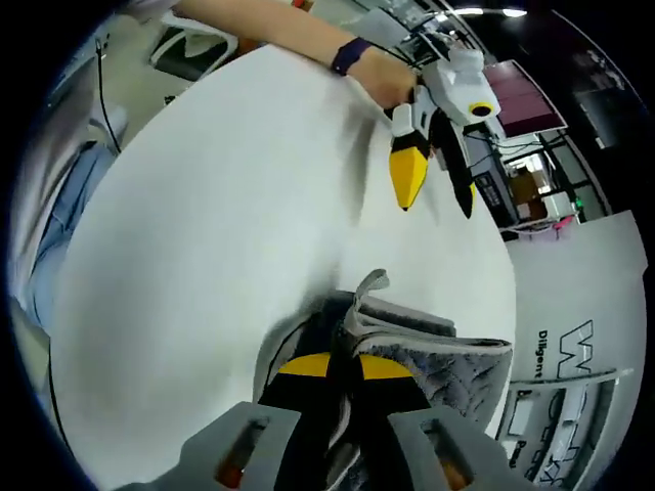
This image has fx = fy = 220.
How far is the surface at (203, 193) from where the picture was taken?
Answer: ~112mm
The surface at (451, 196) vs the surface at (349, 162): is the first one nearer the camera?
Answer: No
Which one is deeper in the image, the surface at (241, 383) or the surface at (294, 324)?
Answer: The surface at (294, 324)
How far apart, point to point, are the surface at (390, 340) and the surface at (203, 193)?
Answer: ~145mm
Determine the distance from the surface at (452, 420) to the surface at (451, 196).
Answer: ~402mm
